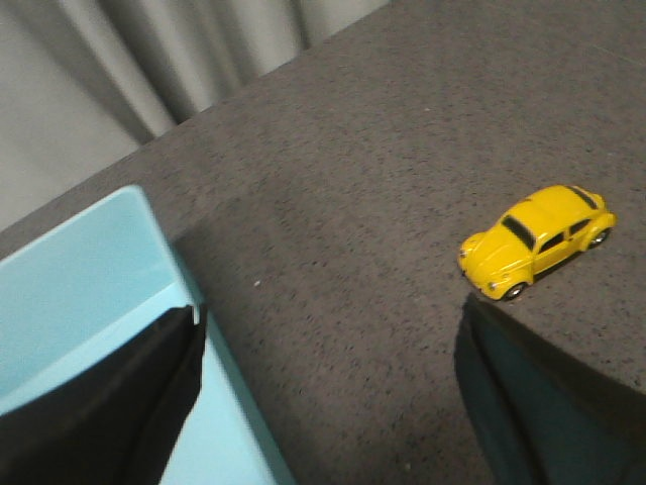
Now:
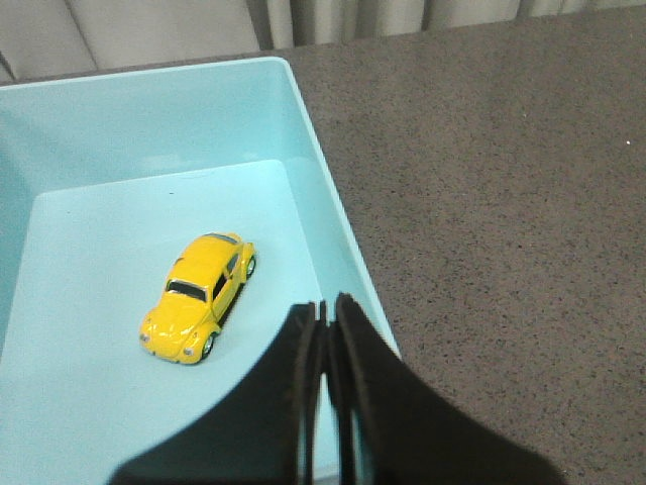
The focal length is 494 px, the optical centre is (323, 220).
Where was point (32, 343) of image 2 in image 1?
out of view
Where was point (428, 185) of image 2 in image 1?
[349, 238]
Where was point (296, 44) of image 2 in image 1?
[177, 121]
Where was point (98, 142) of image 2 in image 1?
out of view
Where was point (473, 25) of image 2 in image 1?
[349, 25]
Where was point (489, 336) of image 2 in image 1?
hidden
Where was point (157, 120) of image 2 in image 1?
[27, 303]
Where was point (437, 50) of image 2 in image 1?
[319, 69]
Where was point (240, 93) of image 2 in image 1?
[101, 238]
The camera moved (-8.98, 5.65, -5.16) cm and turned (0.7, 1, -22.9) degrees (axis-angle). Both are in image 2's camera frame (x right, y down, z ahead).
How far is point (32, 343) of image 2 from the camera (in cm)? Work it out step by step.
In image 1: out of view, so can't triangulate
Depth: about 33.7 cm
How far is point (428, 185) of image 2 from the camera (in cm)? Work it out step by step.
In image 1: (349, 238)
Lens distortion: small
With the camera's turn undone = (349, 238) rotated by (-0.7, -1, 22.9) degrees = (330, 251)
Disparity in x = 330 - 428 = -98 px
Pixels from centre = 330 - 323 = 7 px
Depth = (focal length * move right - pixels from centre * move ahead) / disparity = (494 * (-8.98) - 7 * (-5.16)) / (-98) = (-4436.12 - (-36.12)) / (-98) = -4400 / (-98) = 44.9 cm
